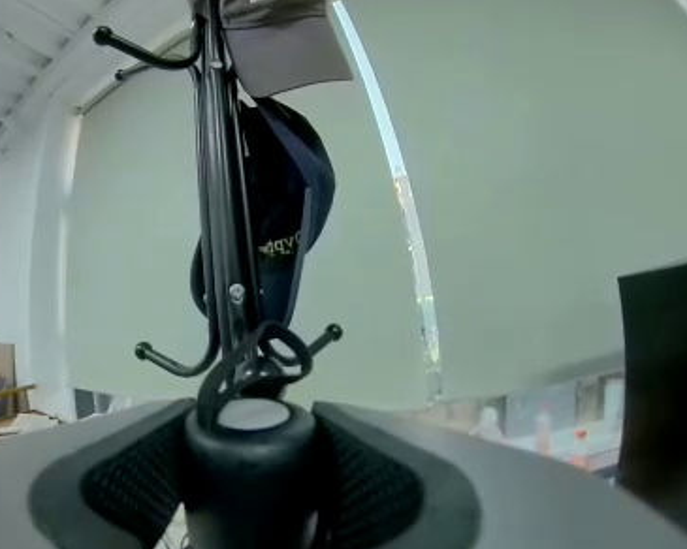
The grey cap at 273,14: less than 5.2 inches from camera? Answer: no
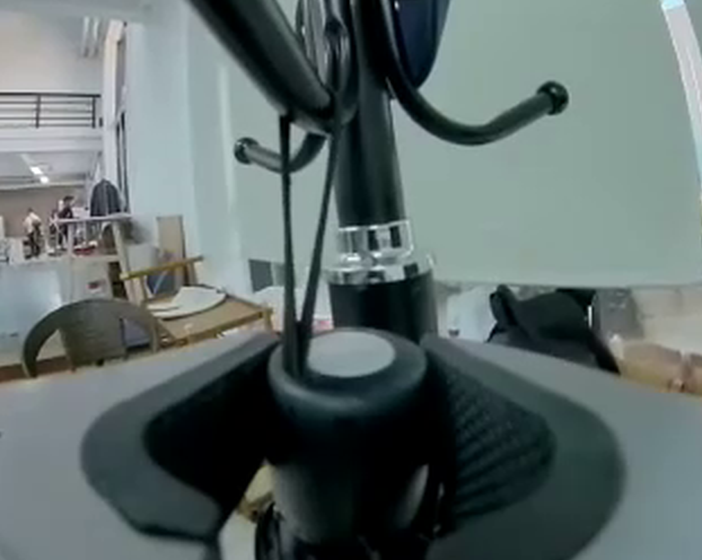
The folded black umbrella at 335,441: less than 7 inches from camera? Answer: yes
